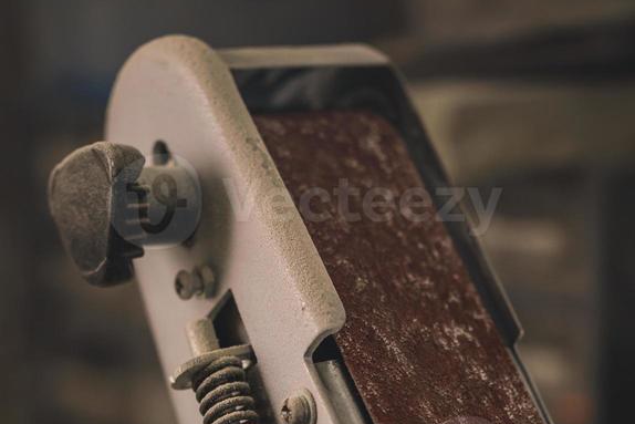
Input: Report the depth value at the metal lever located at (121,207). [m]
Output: It's roughly 0.444 meters from the lens.
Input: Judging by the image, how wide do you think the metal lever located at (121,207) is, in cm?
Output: About 3.5 centimeters.
